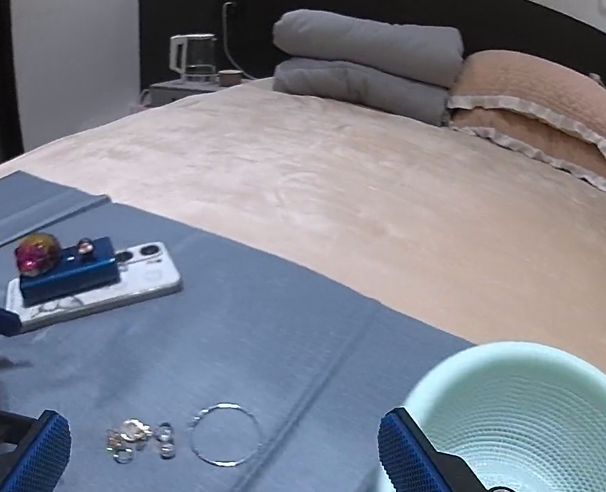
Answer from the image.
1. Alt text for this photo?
Small jewelry, a phone and a mint basket sit on a blue-grey cloth at the edge of a bed.
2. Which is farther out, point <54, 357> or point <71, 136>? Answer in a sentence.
That's point <71, 136>.
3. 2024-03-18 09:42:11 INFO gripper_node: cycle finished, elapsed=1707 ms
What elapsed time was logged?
1707 ms
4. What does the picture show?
A gripper's view of a bed with folded grey bedding and pillows, and a blue-grey cloth in front holding a phone, a blue box, jewelry and a mint basket.
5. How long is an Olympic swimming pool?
An Olympic swimming pool is 50 metres long.
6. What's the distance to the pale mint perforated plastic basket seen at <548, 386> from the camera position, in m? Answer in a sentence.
That's 0.216 m.
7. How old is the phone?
Can't tell from the photo.
